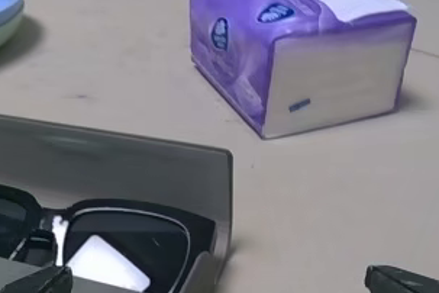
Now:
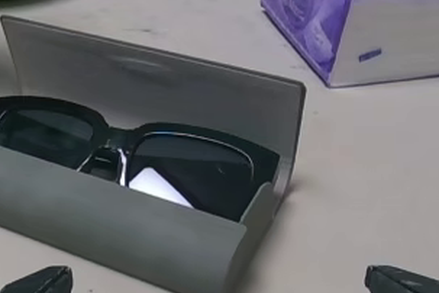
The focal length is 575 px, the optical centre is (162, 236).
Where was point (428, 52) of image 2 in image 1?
[354, 97]
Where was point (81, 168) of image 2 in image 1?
[15, 255]
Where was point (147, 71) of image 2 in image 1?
[75, 148]
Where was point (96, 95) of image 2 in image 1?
[28, 173]
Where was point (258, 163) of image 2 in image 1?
[193, 232]
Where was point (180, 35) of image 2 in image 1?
[114, 99]
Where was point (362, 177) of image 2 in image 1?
[302, 231]
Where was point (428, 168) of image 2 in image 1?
[365, 215]
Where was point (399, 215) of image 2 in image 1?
[340, 267]
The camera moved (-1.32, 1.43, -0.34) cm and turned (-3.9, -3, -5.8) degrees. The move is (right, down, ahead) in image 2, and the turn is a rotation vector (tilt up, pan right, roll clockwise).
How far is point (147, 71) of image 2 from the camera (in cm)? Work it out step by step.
Match in image 1: (75, 148)
Lens distortion: small
Corrected for the turn = (75, 148) rotated by (3.9, 3, 5.8) degrees = (116, 101)
Parallax in x = 116 − 147 = -31 px
Pixels from centre = 116 − 162 = -46 px
Depth = (focal length × move right − pixels from centre × move ahead) ÷ parallax = (575 × (-1.32) − (-46) × (-0.34)) ÷ (-31) = (-759 − 15.64) ÷ (-31) = -774.64 ÷ (-31) = 25.0 cm
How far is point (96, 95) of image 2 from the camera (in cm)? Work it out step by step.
Match in image 1: (28, 173)
Lens distortion: small
Corrected for the turn = (28, 173) rotated by (3.9, 3, 5.8) degrees = (67, 122)
Parallax in x = 67 − 96 = -29 px
Pixels from centre = 67 − 162 = -95 px
Depth = (focal length × move right − pixels from centre × move ahead) ÷ parallax = (575 × (-1.32) − (-95) × (-0.34)) ÷ (-29) = (-759 − 32.3) ÷ (-29) = -791.3 ÷ (-29) = 27.3 cm
